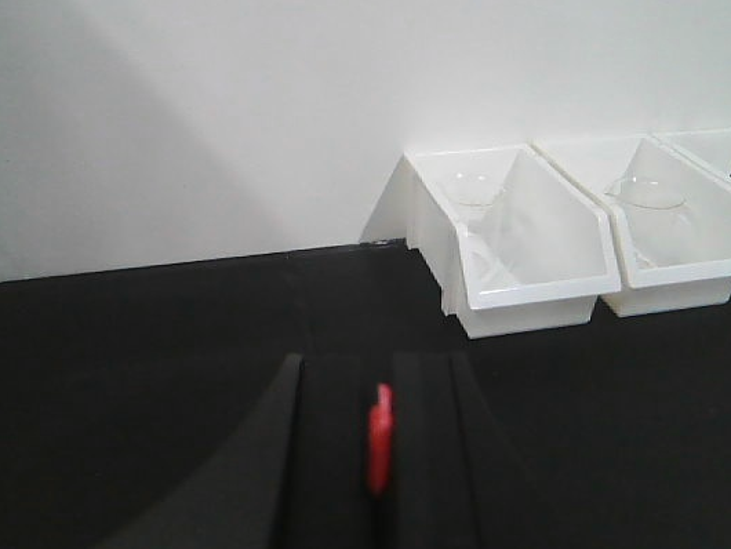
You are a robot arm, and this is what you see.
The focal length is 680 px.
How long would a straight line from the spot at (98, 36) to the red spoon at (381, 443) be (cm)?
64.6

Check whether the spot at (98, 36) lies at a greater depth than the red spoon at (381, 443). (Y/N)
Y

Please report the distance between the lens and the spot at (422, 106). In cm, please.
74.4

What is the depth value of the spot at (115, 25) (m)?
0.632

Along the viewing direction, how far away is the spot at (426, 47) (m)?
0.709

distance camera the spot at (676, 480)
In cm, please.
52.1

